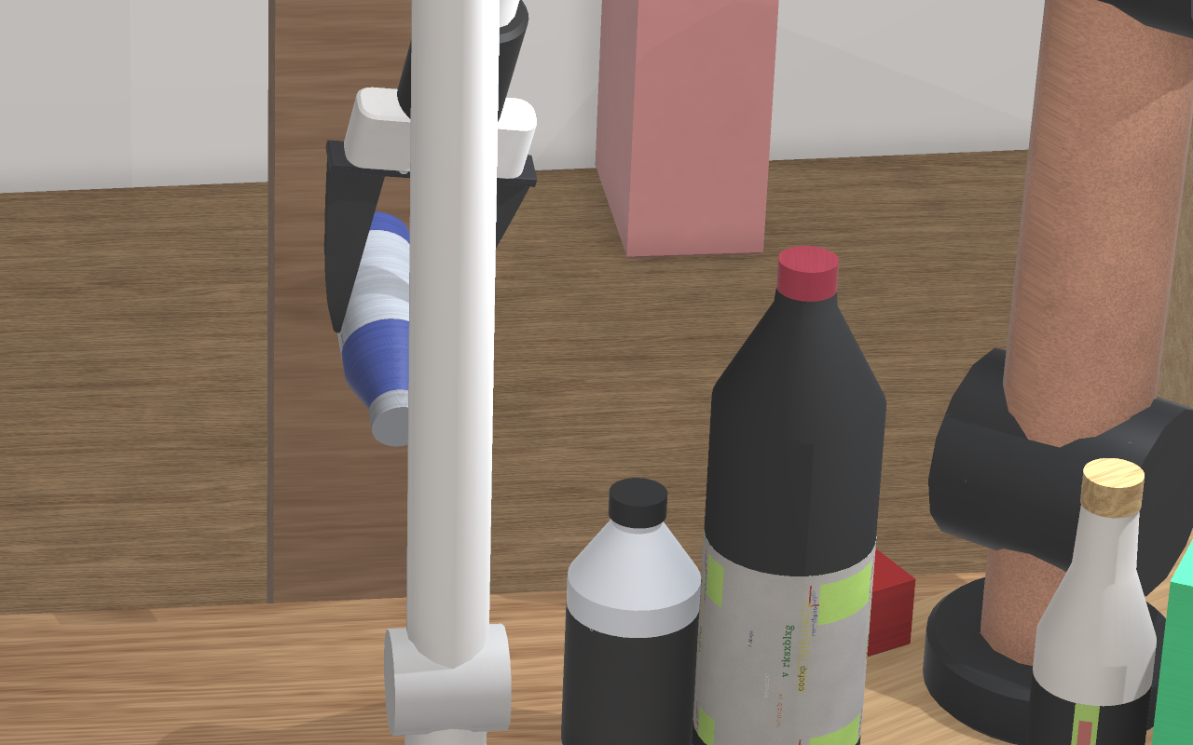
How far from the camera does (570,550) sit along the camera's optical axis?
13.976 feet

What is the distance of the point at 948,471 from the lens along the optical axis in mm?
2301

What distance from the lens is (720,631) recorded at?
7.236 feet

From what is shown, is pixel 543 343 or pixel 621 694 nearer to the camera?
pixel 621 694

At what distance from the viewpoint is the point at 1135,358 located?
7.390 feet

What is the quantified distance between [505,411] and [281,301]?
91.9 cm

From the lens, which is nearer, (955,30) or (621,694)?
(621,694)

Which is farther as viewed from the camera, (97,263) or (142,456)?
(97,263)

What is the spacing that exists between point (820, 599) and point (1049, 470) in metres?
0.17

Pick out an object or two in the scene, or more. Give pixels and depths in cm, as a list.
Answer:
- bottle [790,523]: 215.8 cm

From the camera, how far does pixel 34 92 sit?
191.97 inches

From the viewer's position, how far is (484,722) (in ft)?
6.86

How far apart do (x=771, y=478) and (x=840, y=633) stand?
101 mm

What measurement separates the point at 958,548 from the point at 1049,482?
2.03 meters

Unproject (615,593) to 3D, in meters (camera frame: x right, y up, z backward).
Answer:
(0.010, -0.113, -2.217)

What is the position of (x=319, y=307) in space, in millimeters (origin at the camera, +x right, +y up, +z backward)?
(-232, 54, -3620)

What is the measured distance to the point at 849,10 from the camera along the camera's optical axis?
5.01 meters

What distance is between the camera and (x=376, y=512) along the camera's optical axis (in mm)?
3721
